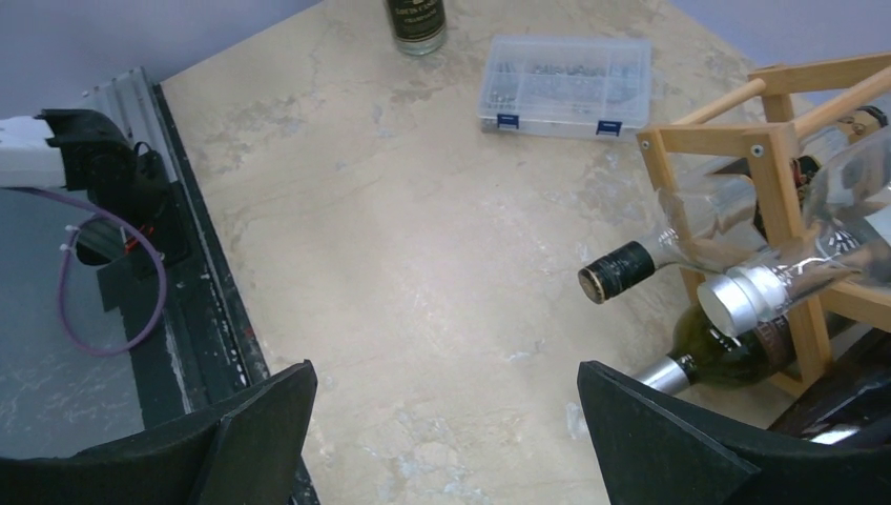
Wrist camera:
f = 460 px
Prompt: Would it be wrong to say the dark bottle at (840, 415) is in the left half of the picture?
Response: Yes

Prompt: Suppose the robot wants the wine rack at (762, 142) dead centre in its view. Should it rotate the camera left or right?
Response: Right

